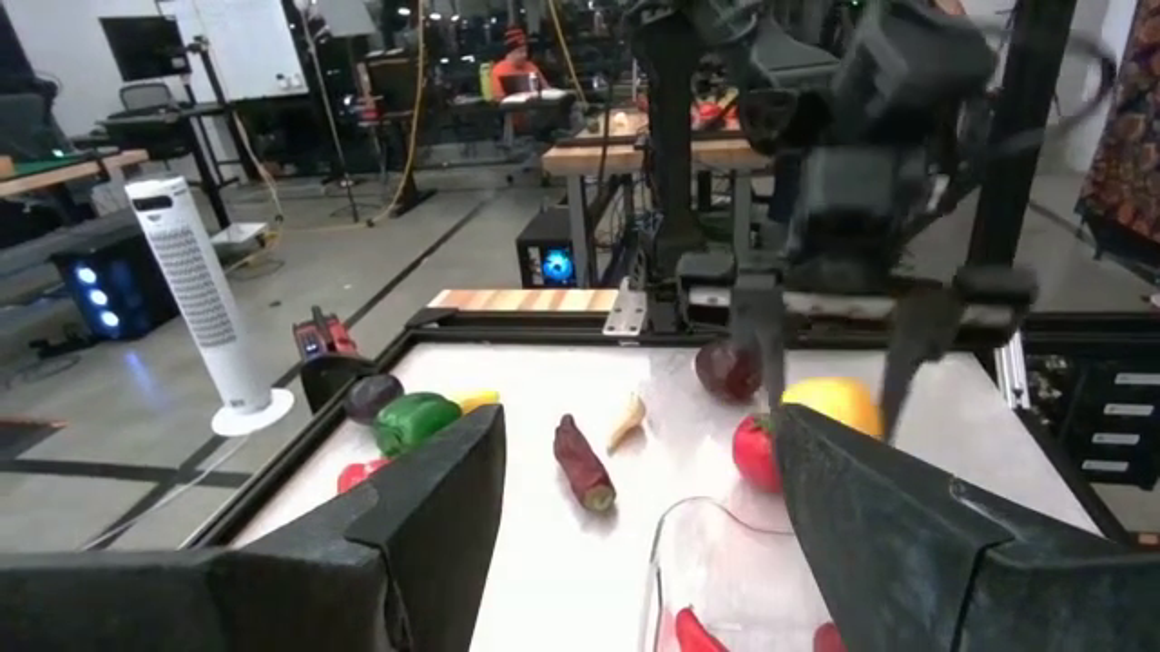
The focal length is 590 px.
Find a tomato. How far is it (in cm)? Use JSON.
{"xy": [754, 459], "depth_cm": 51.0}
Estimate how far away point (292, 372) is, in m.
2.584
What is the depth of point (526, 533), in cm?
51.4
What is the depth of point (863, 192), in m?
0.294
